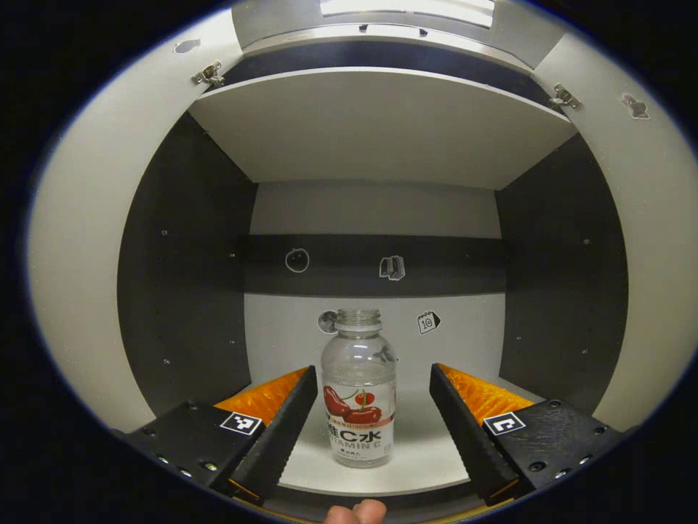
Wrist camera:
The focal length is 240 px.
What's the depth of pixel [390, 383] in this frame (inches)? Looks like 5.9in.
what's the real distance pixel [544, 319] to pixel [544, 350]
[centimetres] Straight line: 5.2cm.
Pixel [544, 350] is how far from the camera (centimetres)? Around 21.7cm.
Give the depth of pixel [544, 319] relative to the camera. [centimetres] Depth: 23.3cm.
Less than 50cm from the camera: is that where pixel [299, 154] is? Yes.
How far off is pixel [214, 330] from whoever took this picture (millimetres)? 269mm, roughly.
